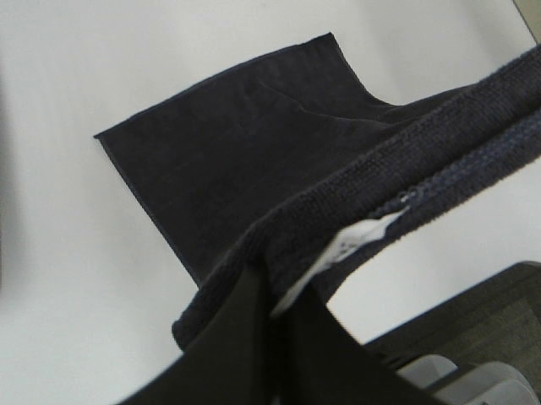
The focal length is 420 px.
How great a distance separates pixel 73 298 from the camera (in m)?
0.409

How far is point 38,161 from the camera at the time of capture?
0.445m

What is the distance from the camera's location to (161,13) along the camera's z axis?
52.5cm

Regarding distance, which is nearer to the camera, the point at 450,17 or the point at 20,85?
the point at 20,85

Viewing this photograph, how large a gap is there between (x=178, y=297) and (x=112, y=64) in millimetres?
280

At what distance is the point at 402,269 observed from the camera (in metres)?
0.473

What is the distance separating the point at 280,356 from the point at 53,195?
0.409m

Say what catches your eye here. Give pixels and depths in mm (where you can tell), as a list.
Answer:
- white label [347, 245]
- white table [59, 253]: 420 mm
- towel [245, 143]

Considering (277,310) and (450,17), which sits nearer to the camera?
(277,310)

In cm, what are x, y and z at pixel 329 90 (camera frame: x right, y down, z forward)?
(7.7, -11.9, 53.3)

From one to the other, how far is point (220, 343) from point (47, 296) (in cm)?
39.5

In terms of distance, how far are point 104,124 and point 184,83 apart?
0.104 m

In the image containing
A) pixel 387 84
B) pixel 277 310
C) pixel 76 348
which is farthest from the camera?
pixel 387 84

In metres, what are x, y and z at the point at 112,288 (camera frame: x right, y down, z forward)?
(-0.155, 0.104, 0.417)

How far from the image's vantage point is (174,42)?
20.30 inches

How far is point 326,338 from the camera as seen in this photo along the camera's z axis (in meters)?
0.079

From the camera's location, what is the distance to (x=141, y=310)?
0.416 metres

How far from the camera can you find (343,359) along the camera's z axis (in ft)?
0.234
